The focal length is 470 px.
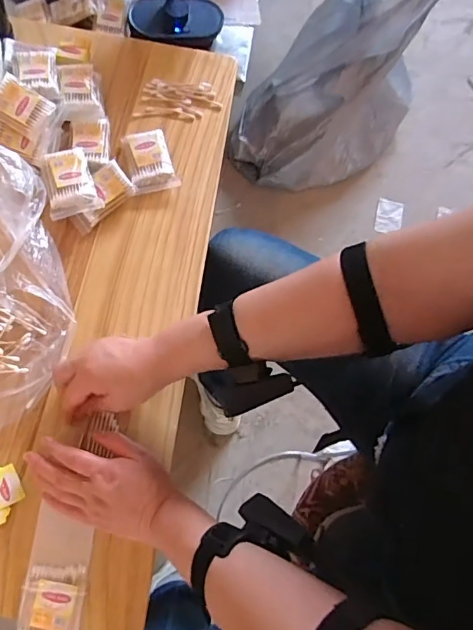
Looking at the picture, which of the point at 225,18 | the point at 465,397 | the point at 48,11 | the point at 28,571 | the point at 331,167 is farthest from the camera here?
the point at 331,167

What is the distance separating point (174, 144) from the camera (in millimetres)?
652

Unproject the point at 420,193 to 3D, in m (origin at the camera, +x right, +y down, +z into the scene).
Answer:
(0.447, -0.306, 1.359)

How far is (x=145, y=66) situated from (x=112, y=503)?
25.60 inches

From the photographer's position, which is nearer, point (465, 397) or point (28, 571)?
point (28, 571)

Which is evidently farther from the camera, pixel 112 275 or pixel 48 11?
pixel 48 11

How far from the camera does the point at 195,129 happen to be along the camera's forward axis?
0.674m

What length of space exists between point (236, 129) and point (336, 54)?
0.861ft

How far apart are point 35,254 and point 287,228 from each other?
78.8 cm

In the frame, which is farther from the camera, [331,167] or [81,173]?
[331,167]

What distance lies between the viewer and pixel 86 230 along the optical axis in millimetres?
579

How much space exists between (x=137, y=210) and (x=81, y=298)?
144 millimetres

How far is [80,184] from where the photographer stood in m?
0.568

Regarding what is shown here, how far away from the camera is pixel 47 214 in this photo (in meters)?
0.560

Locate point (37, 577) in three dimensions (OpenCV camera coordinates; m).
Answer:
(-0.203, 0.265, 0.434)

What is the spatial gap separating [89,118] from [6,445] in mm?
430

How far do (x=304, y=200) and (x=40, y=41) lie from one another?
0.748 m

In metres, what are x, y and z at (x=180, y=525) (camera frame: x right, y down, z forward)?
(-0.056, 0.194, 0.422)

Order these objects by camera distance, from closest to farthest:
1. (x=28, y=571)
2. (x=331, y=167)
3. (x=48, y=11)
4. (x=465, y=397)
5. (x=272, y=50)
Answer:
(x=28, y=571) < (x=465, y=397) < (x=48, y=11) < (x=331, y=167) < (x=272, y=50)

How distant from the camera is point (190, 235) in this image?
0.620 metres

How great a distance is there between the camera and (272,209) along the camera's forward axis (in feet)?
4.055

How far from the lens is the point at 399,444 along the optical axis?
579 mm

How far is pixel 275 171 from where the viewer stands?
1267mm
